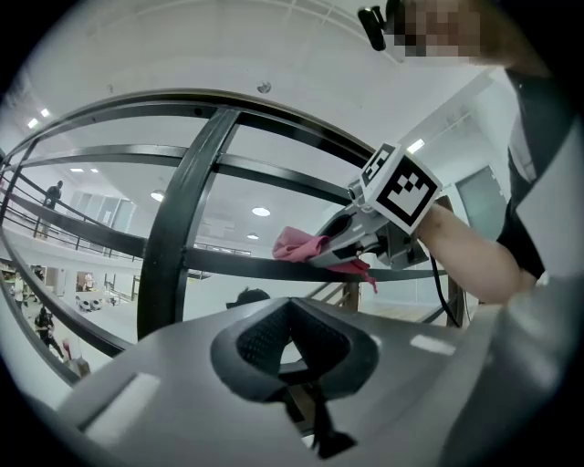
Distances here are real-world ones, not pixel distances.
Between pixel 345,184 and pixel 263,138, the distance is 2.1 m.
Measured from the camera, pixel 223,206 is 4.7 m away.
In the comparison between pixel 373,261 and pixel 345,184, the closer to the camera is pixel 345,184.
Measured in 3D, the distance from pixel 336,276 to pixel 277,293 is 1.3 m.
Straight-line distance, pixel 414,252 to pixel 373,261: 3.6 m.
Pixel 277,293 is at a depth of 1.4 m.
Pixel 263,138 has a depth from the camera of 2.7 m.
